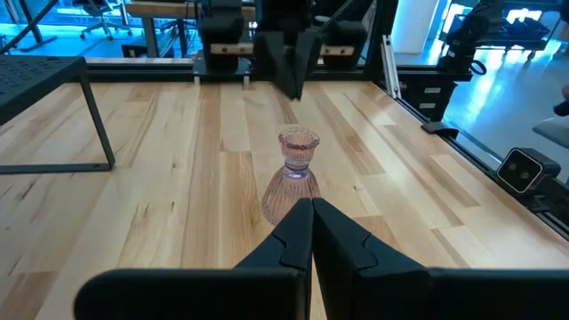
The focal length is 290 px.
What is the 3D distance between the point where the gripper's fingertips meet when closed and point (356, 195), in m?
0.266

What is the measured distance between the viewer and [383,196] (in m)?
0.363

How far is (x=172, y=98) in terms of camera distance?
575mm

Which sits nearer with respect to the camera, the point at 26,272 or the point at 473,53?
the point at 26,272

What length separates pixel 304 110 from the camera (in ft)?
1.859

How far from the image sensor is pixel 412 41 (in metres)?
3.766

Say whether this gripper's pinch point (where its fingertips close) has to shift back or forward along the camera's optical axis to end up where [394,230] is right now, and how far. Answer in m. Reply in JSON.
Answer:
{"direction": "forward", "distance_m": 0.207}

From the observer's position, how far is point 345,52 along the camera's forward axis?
35.7cm

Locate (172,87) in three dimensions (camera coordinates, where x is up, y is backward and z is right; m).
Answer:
(0.164, -0.620, -0.246)

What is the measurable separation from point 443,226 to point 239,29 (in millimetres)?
325

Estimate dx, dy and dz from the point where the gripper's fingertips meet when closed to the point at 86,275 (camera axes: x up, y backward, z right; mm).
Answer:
(-79, -140, -185)

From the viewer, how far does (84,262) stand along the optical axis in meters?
0.260

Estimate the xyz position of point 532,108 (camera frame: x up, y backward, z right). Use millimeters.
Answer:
(562, -2876, 2490)

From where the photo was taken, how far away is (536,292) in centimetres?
3.5

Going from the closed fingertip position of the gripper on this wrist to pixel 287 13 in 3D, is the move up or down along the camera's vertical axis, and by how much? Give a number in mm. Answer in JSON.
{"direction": "up", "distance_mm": 194}

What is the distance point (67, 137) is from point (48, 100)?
0.572 ft

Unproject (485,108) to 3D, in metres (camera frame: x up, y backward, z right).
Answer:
(0.540, -2.813, 1.966)

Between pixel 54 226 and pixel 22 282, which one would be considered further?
pixel 54 226

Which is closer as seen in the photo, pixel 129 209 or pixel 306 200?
pixel 306 200

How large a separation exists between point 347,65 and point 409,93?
476 mm

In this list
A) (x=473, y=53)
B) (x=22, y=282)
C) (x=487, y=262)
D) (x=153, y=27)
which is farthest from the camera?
(x=153, y=27)

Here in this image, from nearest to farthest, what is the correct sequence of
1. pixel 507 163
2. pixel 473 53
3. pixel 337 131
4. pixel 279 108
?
pixel 507 163, pixel 337 131, pixel 279 108, pixel 473 53

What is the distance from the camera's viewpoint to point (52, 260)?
0.259 meters

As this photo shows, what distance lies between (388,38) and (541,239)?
0.513 meters

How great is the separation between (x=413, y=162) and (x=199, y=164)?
1.033 ft

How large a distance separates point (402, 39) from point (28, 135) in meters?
4.168

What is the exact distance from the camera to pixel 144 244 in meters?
0.280
